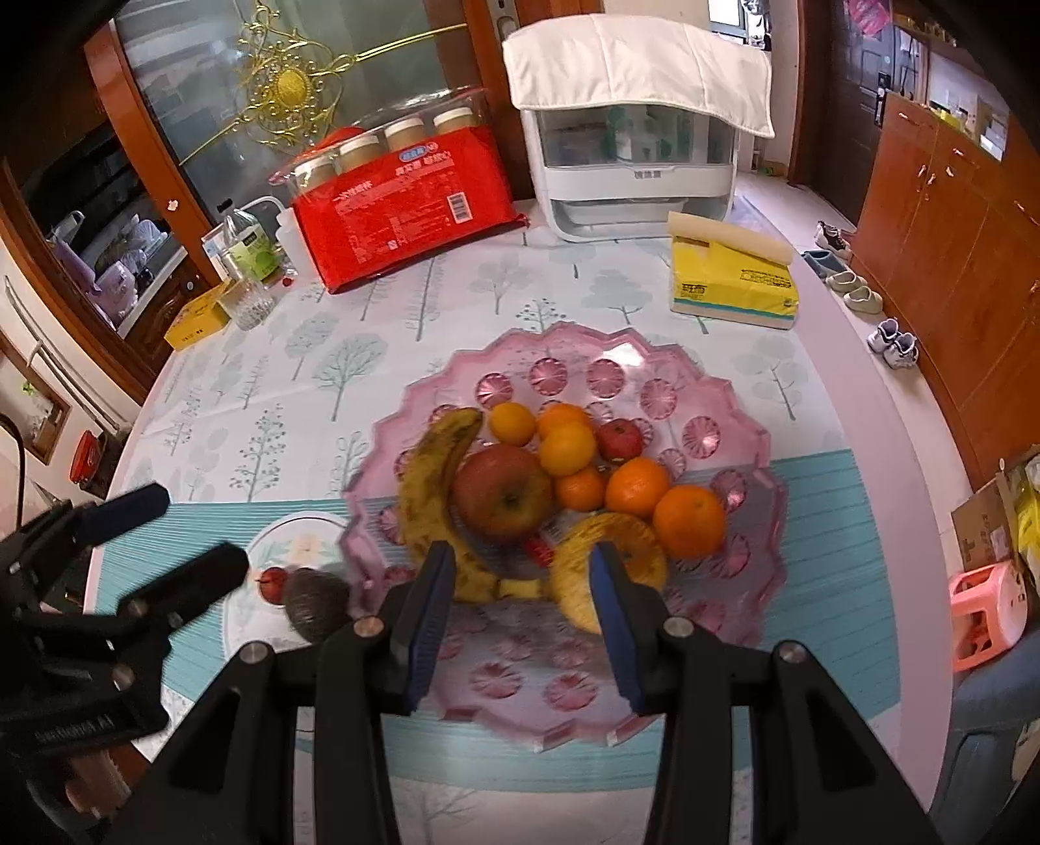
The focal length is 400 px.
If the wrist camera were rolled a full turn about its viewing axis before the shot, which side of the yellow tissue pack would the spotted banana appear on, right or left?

left

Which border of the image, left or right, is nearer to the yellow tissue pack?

right

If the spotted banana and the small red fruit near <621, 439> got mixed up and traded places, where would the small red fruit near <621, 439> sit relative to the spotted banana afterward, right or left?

left

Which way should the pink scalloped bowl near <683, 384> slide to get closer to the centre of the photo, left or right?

left

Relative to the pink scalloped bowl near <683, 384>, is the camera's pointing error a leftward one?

yes

